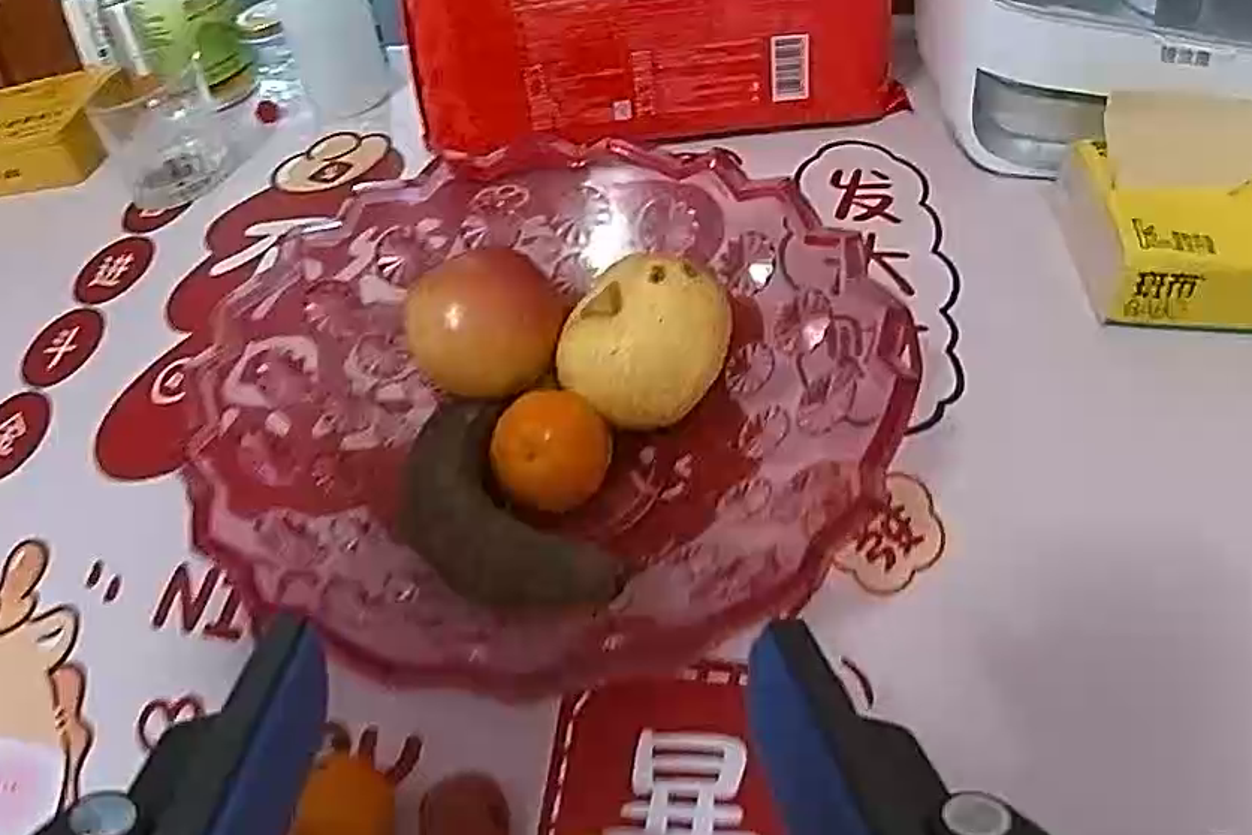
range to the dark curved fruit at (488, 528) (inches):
12.1
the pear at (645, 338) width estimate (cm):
6.2
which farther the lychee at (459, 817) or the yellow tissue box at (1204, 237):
yellow tissue box
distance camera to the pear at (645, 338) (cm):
33.8
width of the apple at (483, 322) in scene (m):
0.064
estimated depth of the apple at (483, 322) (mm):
358
